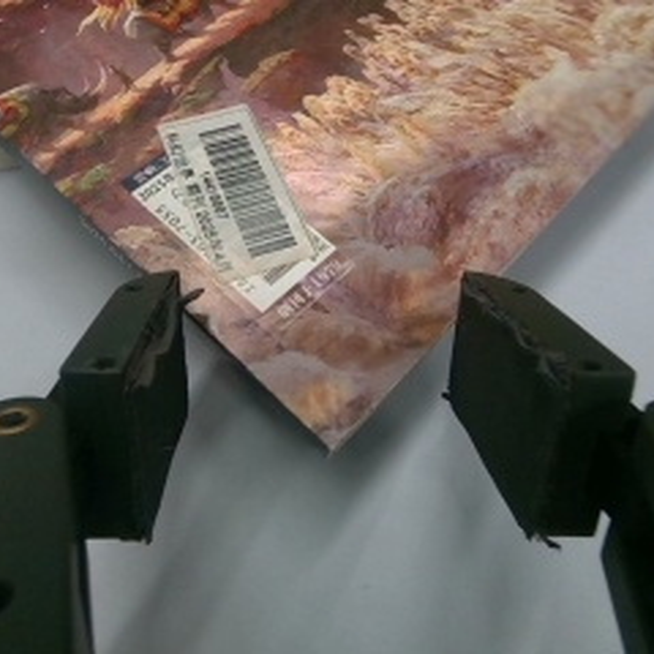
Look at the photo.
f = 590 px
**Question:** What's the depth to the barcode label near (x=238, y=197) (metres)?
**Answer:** 0.108 metres

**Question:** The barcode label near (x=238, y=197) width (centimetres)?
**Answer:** 1.9 centimetres

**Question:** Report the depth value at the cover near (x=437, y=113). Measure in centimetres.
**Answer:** 12.9 centimetres

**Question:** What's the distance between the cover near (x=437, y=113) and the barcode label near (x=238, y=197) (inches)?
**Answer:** 2.1 inches

